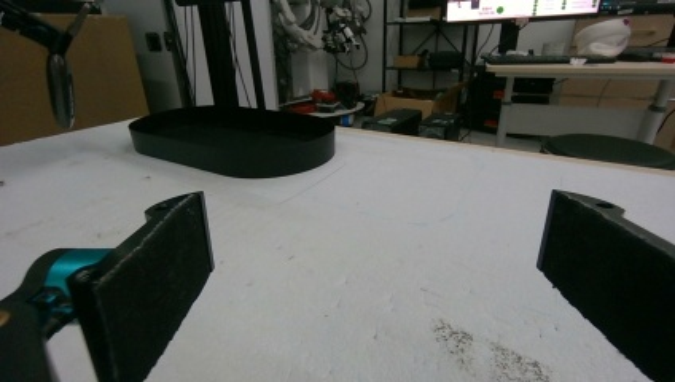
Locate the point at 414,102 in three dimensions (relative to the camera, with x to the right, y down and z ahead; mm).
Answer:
(589, -667, 2622)

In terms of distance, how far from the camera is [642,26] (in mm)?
1855

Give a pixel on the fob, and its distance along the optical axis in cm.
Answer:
[58, 75], 37.7 cm

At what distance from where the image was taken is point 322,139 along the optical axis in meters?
0.36

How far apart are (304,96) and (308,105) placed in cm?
14.7

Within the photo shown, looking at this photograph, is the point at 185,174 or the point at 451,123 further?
the point at 451,123

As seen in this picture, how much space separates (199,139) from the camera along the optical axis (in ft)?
1.57

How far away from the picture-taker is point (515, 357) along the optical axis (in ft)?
0.49

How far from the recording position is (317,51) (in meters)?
2.74

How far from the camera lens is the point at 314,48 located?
2605 millimetres

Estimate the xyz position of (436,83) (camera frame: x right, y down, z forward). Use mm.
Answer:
(897, -960, 3096)

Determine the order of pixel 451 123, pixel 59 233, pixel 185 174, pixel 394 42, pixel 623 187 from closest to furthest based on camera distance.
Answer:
1. pixel 59 233
2. pixel 623 187
3. pixel 185 174
4. pixel 451 123
5. pixel 394 42

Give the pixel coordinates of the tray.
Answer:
(231,139)

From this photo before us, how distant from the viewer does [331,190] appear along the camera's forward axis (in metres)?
0.32

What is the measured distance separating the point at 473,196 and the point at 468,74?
2957 millimetres

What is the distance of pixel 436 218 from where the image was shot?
0.26m

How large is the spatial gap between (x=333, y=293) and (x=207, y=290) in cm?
7.2

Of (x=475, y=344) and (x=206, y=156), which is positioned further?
(x=206, y=156)

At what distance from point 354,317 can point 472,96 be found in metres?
2.87
